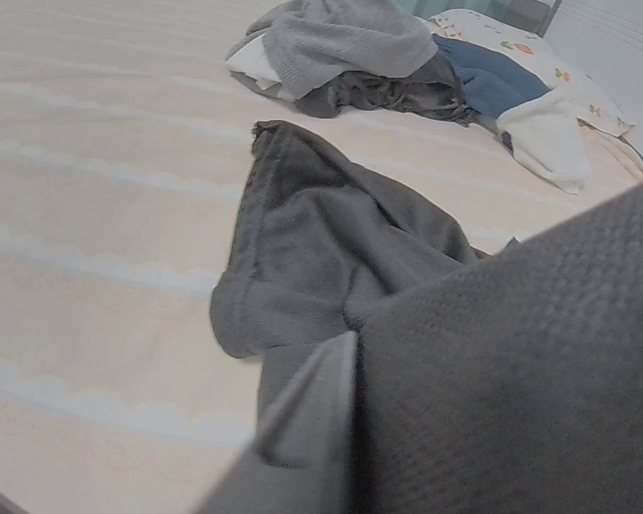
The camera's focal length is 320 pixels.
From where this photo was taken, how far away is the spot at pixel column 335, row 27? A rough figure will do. About 27 centimetres
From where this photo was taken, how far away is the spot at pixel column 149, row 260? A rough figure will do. About 19 centimetres
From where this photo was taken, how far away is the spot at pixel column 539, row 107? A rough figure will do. About 31 centimetres
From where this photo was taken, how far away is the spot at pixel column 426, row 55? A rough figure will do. About 33 centimetres
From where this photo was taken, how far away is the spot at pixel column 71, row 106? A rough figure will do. About 24 centimetres
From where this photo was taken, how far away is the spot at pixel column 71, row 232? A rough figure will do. About 18 centimetres
